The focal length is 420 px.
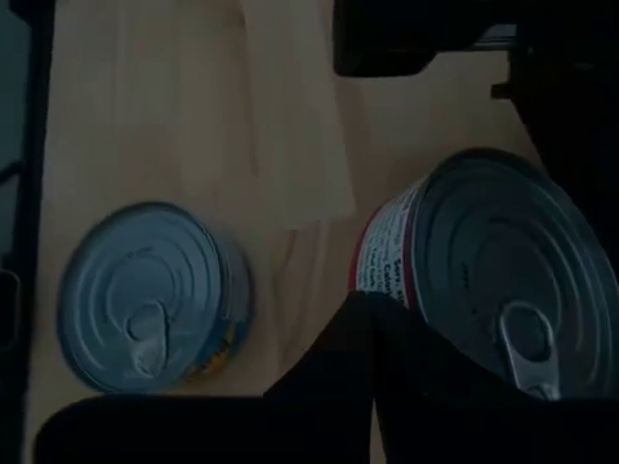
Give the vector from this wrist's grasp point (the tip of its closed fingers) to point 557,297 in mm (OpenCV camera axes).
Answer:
(60, 1, 16)

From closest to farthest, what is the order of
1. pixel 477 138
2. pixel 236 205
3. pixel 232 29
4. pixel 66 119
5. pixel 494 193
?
pixel 494 193, pixel 477 138, pixel 236 205, pixel 232 29, pixel 66 119

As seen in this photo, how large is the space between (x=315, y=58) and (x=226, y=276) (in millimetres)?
131

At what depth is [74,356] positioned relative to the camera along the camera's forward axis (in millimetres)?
189

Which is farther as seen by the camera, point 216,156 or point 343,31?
point 216,156

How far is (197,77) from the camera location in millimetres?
256

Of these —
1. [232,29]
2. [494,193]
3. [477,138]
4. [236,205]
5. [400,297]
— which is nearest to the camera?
[400,297]

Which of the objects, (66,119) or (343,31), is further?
(66,119)

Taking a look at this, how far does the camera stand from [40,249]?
259 millimetres

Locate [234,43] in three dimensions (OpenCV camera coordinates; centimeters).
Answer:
(-4.5, -11.4, 25.5)

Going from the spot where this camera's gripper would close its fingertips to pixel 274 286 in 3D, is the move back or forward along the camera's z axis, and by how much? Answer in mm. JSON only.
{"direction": "forward", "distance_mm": 94}

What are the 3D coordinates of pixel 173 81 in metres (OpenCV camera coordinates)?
(-0.083, -0.093, 0.262)

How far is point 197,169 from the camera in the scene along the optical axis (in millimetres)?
237

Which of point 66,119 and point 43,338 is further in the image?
point 66,119

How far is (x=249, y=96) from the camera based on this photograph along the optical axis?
24.0cm

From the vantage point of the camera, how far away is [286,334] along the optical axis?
0.636 feet

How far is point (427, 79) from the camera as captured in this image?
20.6 centimetres

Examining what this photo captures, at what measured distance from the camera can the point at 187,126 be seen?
24.8cm

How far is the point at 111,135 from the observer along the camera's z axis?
10.49 inches

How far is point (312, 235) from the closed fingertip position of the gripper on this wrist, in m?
0.097

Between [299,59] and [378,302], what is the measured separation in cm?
18.0

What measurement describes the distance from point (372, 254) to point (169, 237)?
0.358 feet

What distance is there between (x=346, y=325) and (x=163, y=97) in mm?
228

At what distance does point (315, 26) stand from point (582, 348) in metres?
0.207

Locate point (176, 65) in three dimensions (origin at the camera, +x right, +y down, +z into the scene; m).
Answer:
(-0.083, -0.104, 0.265)

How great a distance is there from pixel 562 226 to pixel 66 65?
325 mm

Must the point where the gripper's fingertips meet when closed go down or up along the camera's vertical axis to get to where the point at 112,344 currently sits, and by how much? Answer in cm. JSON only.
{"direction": "down", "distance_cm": 3.0}
